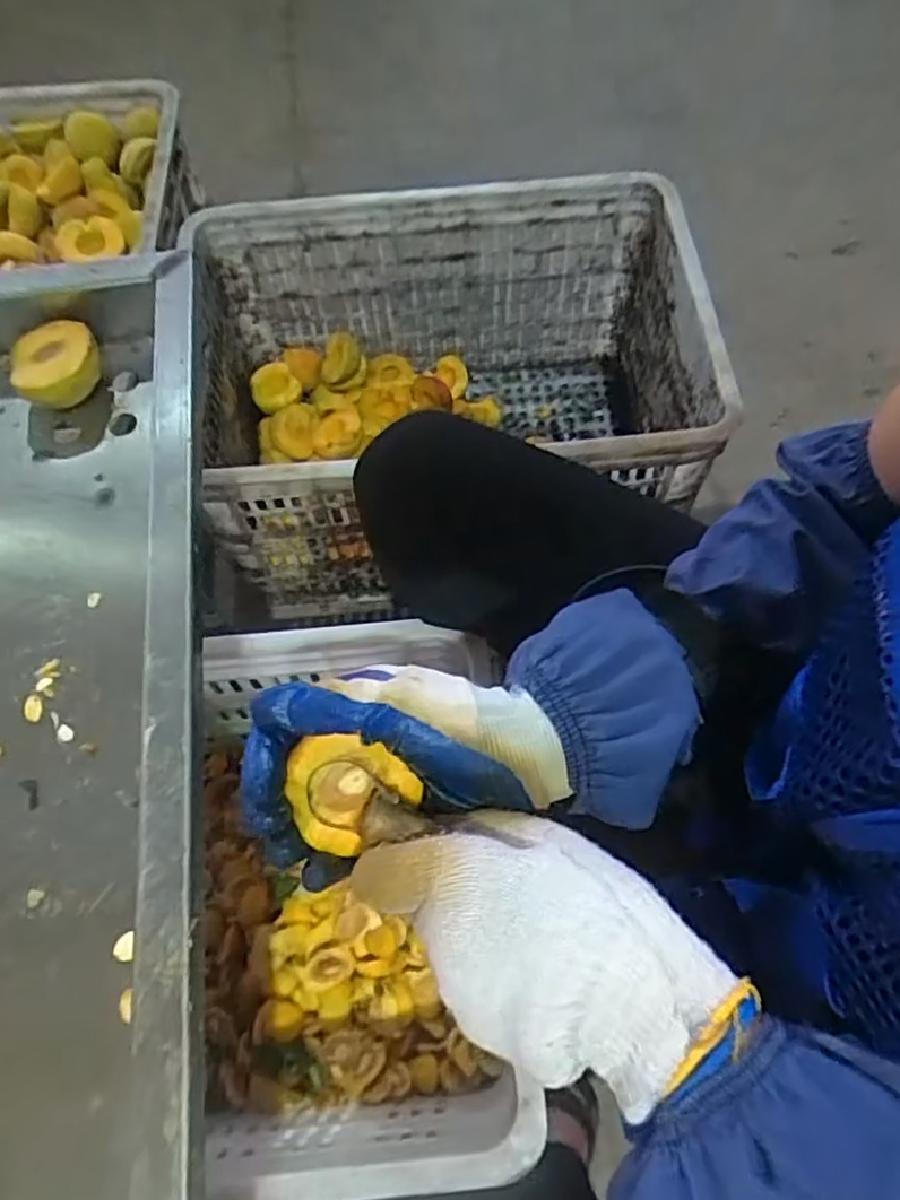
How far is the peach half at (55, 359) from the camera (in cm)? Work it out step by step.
Edges: (9, 364), (101, 364)
True size ≈ 6.4 cm
Size in the image = 101 - 9 = 92 px
Focal length ≈ 760 px
Depth = focal length × true size / size in the image = 760 × 6.4 / 92 = 52.9 cm
